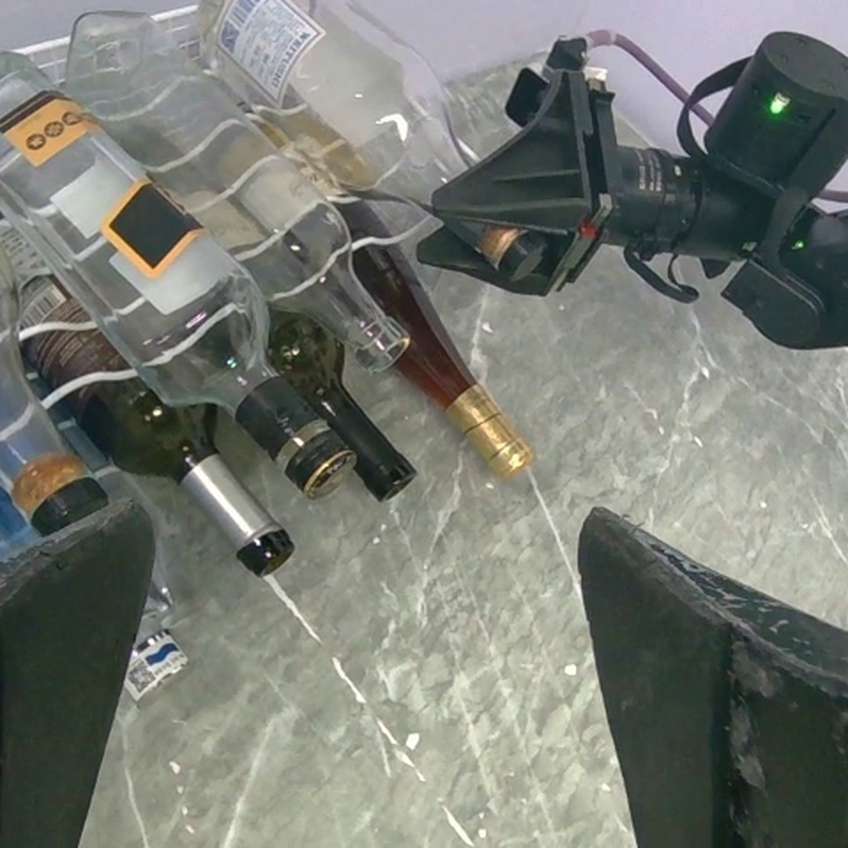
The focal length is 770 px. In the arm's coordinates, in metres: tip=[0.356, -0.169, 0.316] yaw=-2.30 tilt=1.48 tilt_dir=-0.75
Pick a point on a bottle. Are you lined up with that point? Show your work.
Bottle: at (163, 290)
Where the gripper would land if lowered vertically: (239, 775)
Offset right in the picture ~ -0.066 m
Offset up in the picture ~ 0.165 m
Picture right, in the arm's axes = (cos(yaw), sin(yaw)) = (cos(-2.30), sin(-2.30)) = (-0.666, -0.746)
Picture up, in the arm's axes = (-sin(yaw), cos(yaw)) = (0.746, -0.666)
Move = offset right * picture right + offset up * picture up = -0.066 * (-0.666, -0.746) + 0.165 * (0.746, -0.666) = (0.167, -0.061) m
New position = tip + move = (0.356, -0.169) + (0.167, -0.061) = (0.523, -0.230) m
Distance to move = sqrt(0.167**2 + (-0.061)**2) = 0.178 m
Lined up (within 0.02 m)? 0.178 >= 0.02, so no
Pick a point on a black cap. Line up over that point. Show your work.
Black cap: at (80, 493)
Where the gripper would land if lowered vertically: (239, 775)
Offset right in the picture ~ -0.080 m
Offset up in the picture ~ 0.069 m
Picture right, in the arm's axes = (cos(yaw), sin(yaw)) = (cos(-2.30), sin(-2.30)) = (-0.666, -0.746)
Picture up, in the arm's axes = (-sin(yaw), cos(yaw)) = (0.746, -0.666)
Move = offset right * picture right + offset up * picture up = -0.080 * (-0.666, -0.746) + 0.069 * (0.746, -0.666) = (0.105, 0.014) m
New position = tip + move = (0.356, -0.169) + (0.105, 0.014) = (0.461, -0.155) m
Distance to move = sqrt(0.105**2 + 0.014**2) = 0.106 m
Already lined up (within 0.02 m)? 0.106 >= 0.02, so no
